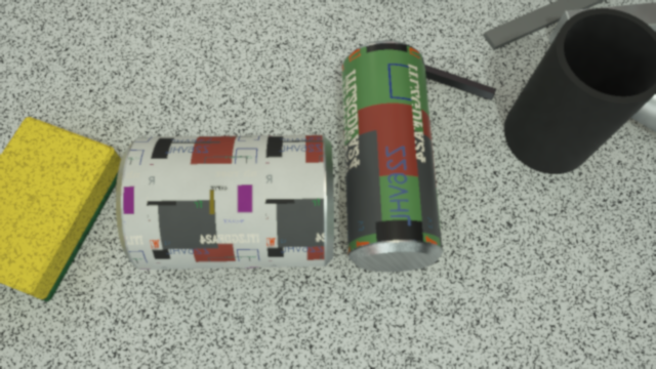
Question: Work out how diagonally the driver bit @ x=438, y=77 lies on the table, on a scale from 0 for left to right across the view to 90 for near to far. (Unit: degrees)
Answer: Approx. 22 deg

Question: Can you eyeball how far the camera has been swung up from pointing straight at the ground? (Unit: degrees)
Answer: Approx. 22 deg

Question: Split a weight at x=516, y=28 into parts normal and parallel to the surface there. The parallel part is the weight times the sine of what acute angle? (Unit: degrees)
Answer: Approx. 0 deg

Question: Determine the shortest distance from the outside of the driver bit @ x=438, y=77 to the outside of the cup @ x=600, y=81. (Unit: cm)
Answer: Approx. 1.4 cm

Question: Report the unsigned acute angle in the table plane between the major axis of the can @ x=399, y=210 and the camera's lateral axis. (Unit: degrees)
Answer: Approx. 89 deg

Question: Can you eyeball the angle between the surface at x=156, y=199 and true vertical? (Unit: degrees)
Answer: Approx. 73 deg

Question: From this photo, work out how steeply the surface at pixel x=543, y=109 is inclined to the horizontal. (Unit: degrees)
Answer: Approx. 90 deg

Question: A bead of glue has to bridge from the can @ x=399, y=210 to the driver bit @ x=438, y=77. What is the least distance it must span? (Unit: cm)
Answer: Approx. 1.0 cm

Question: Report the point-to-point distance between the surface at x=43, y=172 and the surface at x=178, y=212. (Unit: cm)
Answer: Approx. 10.9 cm

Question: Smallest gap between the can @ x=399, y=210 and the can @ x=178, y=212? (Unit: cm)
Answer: Approx. 0.9 cm

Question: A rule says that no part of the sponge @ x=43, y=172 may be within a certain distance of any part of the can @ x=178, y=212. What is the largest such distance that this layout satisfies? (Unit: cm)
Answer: Approx. 2.1 cm

